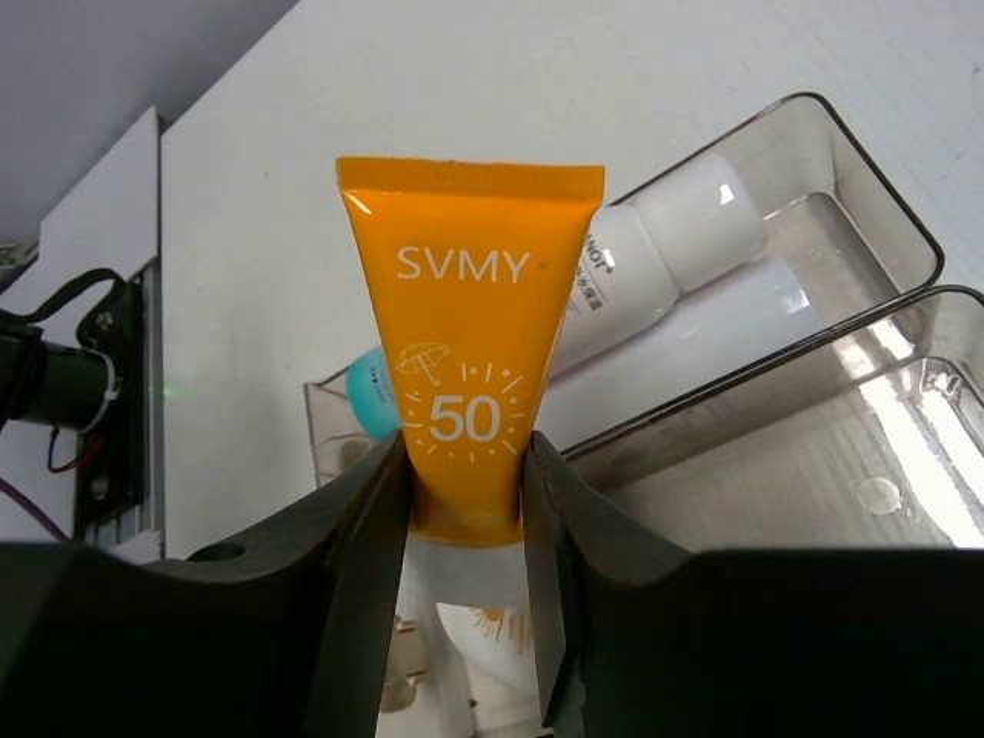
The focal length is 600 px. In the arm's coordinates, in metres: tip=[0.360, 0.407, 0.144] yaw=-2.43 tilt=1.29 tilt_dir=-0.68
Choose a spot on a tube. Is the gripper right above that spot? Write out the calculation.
Tube: pixel (469, 246)
Where the gripper would land: (627, 506)
Offset right in the image: about 0.034 m, after correcting for the viewing angle (in raw pixels, the point is left of the landing spot)
Offset up in the image: about 0.018 m
Image right, in the arm's axes = (cos(yaw), sin(yaw)) = (cos(-2.43), sin(-2.43)) = (-0.757, -0.653)
Image up, in the arm's axes = (-sin(yaw), cos(yaw)) = (0.653, -0.757)
Move = offset right * image right + offset up * image up = 0.034 * (-0.757, -0.653) + 0.018 * (0.653, -0.757) = (-0.014, -0.036) m
Target = tip + move = (0.360, 0.407) + (-0.014, -0.036) = (0.346, 0.371) m
Distance to move = sqrt((-0.014)^2 + (-0.036)^2) = 0.039 m
Lined up (within 0.02 m)? 0.039 >= 0.02, so no
